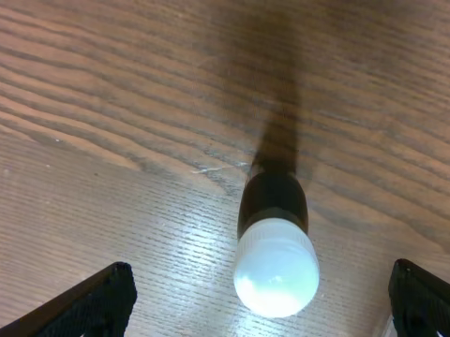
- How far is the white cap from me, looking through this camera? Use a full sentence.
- From where the picture was taken, the white cap is about 3.9 inches away.
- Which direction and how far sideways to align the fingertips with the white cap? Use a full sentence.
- Compared with the fingertips, the white cap sits off to the side by 0.3 inches right.
